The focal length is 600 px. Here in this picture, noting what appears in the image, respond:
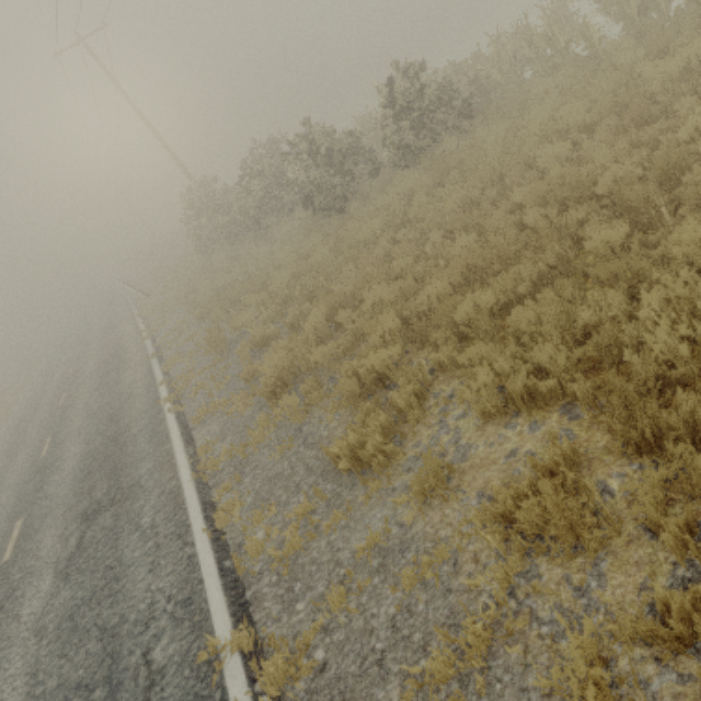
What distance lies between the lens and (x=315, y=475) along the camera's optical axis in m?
7.49

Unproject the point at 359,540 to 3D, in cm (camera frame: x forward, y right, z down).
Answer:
(601, 12, 175)

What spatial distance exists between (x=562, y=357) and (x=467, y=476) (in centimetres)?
139

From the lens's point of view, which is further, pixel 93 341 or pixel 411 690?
pixel 93 341

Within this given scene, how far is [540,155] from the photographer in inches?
395

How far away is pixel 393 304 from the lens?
923 cm

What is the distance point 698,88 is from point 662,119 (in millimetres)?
630

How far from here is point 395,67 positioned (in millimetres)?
15421

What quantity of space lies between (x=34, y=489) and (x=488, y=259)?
40.4 feet

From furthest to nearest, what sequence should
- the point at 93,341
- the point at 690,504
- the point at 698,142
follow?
the point at 93,341 > the point at 698,142 > the point at 690,504

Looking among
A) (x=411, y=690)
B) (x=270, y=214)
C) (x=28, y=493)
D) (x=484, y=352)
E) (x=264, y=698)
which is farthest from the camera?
(x=270, y=214)

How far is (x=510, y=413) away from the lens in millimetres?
5867

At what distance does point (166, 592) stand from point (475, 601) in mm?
4139

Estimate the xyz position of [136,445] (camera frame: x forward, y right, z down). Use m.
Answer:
(12.65, -4.20, 1.77)

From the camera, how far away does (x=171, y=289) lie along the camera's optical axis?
3065cm

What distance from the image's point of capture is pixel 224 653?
5873 millimetres

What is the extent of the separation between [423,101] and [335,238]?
479cm

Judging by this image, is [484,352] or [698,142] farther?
[698,142]

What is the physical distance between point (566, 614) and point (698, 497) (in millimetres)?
1134

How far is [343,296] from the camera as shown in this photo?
35.4ft

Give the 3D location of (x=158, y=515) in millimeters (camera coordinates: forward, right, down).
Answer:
(9175, -2681, 2264)

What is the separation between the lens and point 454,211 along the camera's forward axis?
36.1 ft

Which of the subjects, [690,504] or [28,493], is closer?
[690,504]
